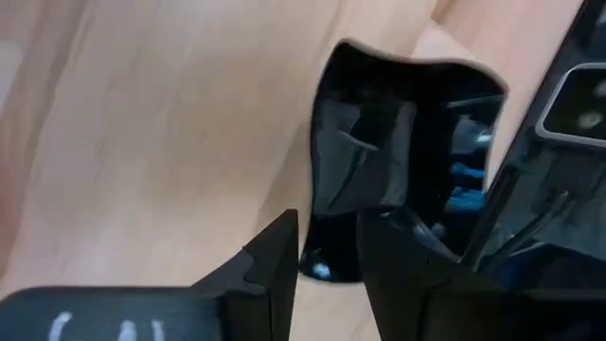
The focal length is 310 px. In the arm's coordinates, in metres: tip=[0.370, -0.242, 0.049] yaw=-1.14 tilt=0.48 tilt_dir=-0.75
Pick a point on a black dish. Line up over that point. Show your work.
Black dish: pixel (380, 180)
Spot straight below the gripper: (309, 211)
Gap right in the picture ≈ 0.032 m
Gap up in the picture ≈ 0.012 m
Picture right, in the arm's axes = (cos(yaw), sin(yaw)) = (cos(-1.14), sin(-1.14)) = (0.418, -0.909)
Picture up, in the arm's axes = (-sin(yaw), cos(yaw)) = (0.909, 0.418)
Move = gap right · picture right + gap up · picture up = 0.032 · (0.418, -0.909) + 0.012 · (0.909, 0.418) = (0.024, -0.024) m
New position = tip + move = (0.370, -0.242) + (0.024, -0.024) = (0.394, -0.266) m
Length of the move = √(0.024² + (-0.024)²) = 0.034 m
Lined up already (within 0.02 m)? 0.034 ≥ 0.02, so no
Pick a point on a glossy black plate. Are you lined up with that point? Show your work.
Glossy black plate: pixel (398, 162)
Spot straight below the gripper: (309, 211)
Gap right in the picture ≈ 0.041 m
Gap up in the picture ≈ 0.019 m
Picture right, in the arm's axes = (cos(yaw), sin(yaw)) = (cos(-1.14), sin(-1.14)) = (0.418, -0.909)
Picture up, in the arm's axes = (-sin(yaw), cos(yaw)) = (0.909, 0.418)
Move = gap right · picture right + gap up · picture up = 0.041 · (0.418, -0.909) + 0.019 · (0.909, 0.418) = (0.034, -0.029) m
New position = tip + move = (0.370, -0.242) + (0.034, -0.029) = (0.404, -0.271) m
Length of the move = √(0.034² + (-0.029)²) = 0.045 m
Lined up (within 0.02 m)? 0.045 ≥ 0.02, so no
